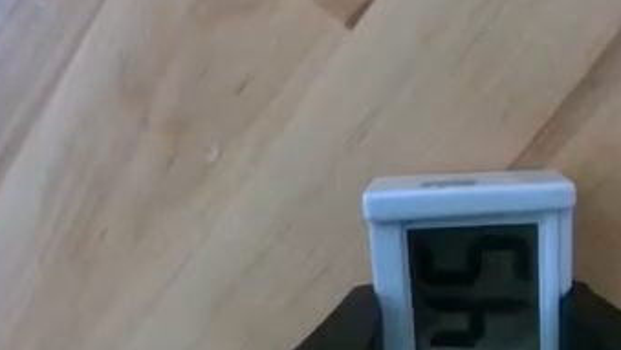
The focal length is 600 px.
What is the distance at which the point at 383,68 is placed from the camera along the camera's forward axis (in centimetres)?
10.3

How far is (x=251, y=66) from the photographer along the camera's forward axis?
0.365ft

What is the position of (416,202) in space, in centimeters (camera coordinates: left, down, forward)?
(-1.7, 0.4, 9.3)

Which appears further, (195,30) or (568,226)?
(195,30)

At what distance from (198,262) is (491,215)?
0.060 meters

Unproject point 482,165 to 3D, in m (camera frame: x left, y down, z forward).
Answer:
(-0.030, -0.002, 0.100)

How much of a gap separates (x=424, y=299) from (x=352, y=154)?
0.029 metres

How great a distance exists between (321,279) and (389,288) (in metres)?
0.021

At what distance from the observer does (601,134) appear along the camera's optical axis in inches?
3.63

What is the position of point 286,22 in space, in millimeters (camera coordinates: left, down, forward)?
(4, -26, 108)

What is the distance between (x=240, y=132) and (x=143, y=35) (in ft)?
0.082

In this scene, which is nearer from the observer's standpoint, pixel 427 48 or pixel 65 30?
pixel 427 48

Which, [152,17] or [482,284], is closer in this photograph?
[482,284]

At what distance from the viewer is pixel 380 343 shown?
8.4 centimetres

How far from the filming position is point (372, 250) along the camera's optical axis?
96mm

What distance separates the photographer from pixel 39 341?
0.140 meters

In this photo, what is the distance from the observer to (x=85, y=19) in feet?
0.397

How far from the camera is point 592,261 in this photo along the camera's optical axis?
0.096 meters

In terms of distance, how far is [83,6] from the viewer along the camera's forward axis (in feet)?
0.395

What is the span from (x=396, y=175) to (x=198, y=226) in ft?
0.134

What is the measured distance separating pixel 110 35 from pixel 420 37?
5.8 centimetres
